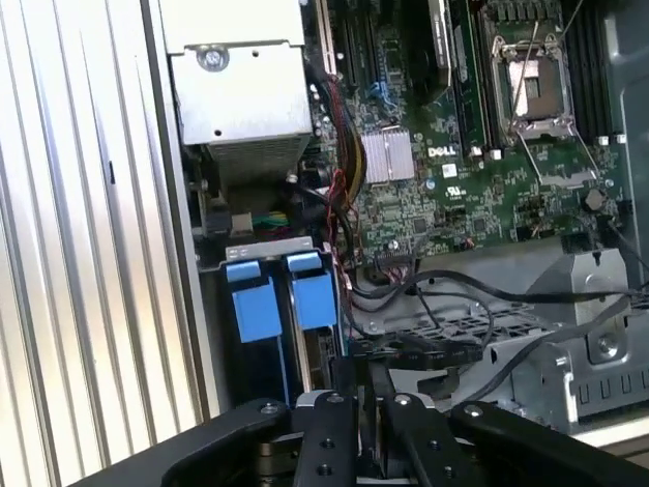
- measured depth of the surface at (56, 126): 327 mm
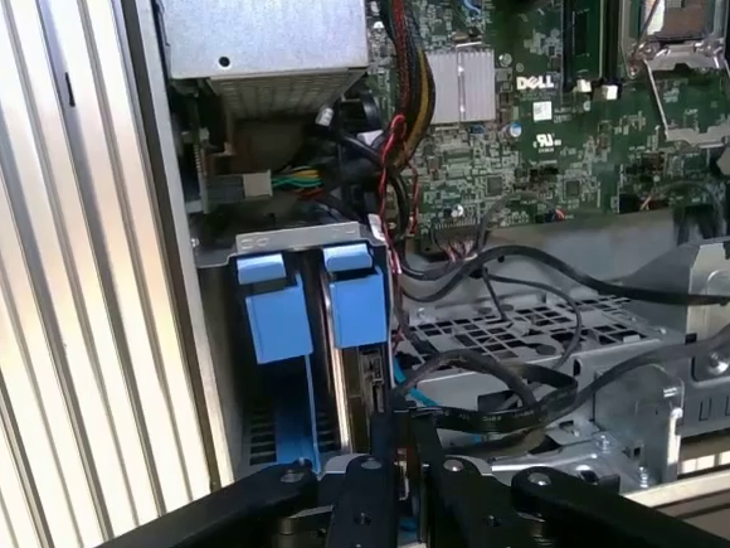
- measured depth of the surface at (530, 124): 332 mm
